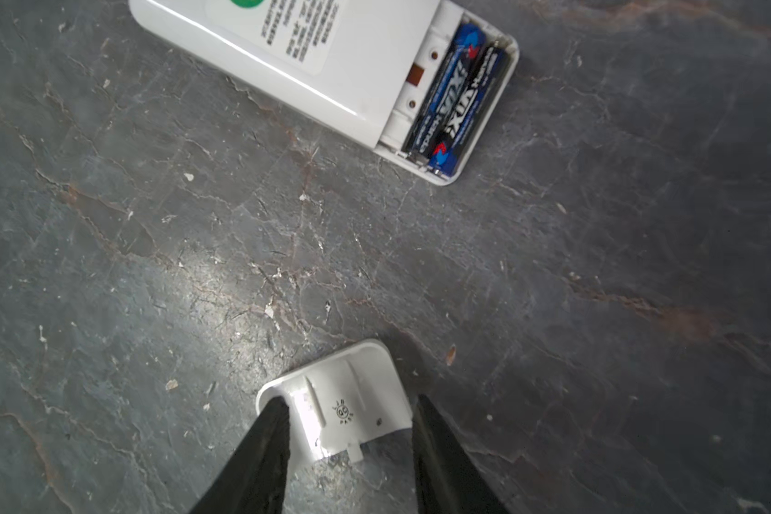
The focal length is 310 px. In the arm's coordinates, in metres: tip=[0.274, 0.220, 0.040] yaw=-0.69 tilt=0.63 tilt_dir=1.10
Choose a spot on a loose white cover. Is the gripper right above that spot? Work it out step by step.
Loose white cover: at (360, 385)
Going straight down, the gripper lands at: (357, 390)
Gap right in the picture ≈ 0.001 m
Gap up in the picture ≈ 0.002 m
Picture right, in the arm's axes = (cos(yaw), sin(yaw)) = (cos(-0.69), sin(-0.69)) = (0.771, -0.637)
Picture up, in the arm's axes = (-sin(yaw), cos(yaw)) = (0.637, 0.771)
Move = gap right × picture right + gap up × picture up = 0.001 × (0.771, -0.637) + 0.002 × (0.637, 0.771) = (0.002, 0.001) m
Goal = tip + move = (0.274, 0.220) + (0.002, 0.001) = (0.276, 0.221) m
Length of the move = √(0.002² + 0.001²) = 0.002 m
Lined up (within 0.02 m)? 0.002 < 0.02, so yes
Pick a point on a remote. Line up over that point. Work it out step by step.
Remote: at (298, 42)
Going straight down, the gripper lands at: (357, 390)
Gap right in the picture ≈ -0.015 m
Gap up in the picture ≈ 0.116 m
Picture right, in the arm's axes = (cos(yaw), sin(yaw)) = (cos(-0.69), sin(-0.69)) = (0.771, -0.637)
Picture up, in the arm's axes = (-sin(yaw), cos(yaw)) = (0.637, 0.771)
Move = gap right × picture right + gap up × picture up = -0.015 × (0.771, -0.637) + 0.116 × (0.637, 0.771) = (0.062, 0.099) m
Goal = tip + move = (0.274, 0.220) + (0.062, 0.099) = (0.336, 0.319) m
Length of the move = √(0.062² + 0.099²) = 0.117 m
Lined up before moving (within 0.02 m)? 0.117 ≥ 0.02, so no
